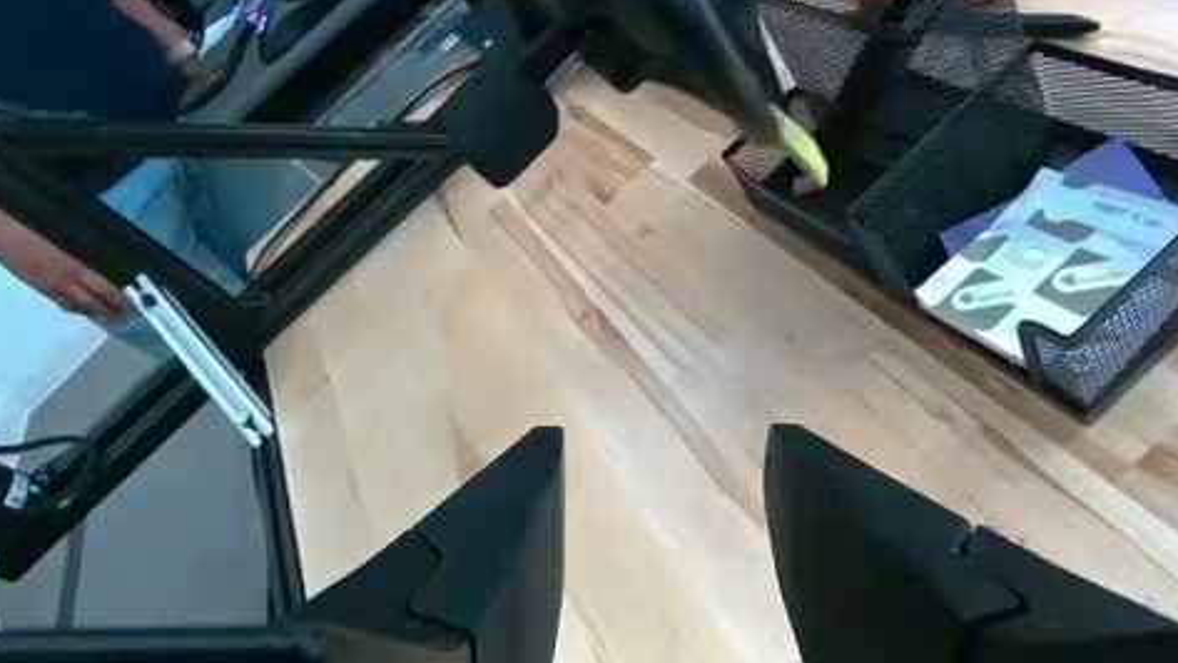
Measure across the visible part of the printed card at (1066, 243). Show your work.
True size ~ 7.8 cm
Edges: (972, 335), (1121, 192)
Size in the image = sqrt((1121 - 972)**2 + (335 - 192)**2) = 207 px
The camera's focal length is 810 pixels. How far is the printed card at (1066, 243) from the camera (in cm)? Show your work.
Depth = focal length * true size / size in the image = 810 * 7.8 / 207 = 30.5 cm
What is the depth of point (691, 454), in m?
0.358
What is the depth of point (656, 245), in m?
0.456
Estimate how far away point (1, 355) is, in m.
2.938
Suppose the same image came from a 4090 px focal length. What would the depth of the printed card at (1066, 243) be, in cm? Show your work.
Depth = focal length * true size / size in the image = 4090 * 7.8 / 207 = 154.1 cm
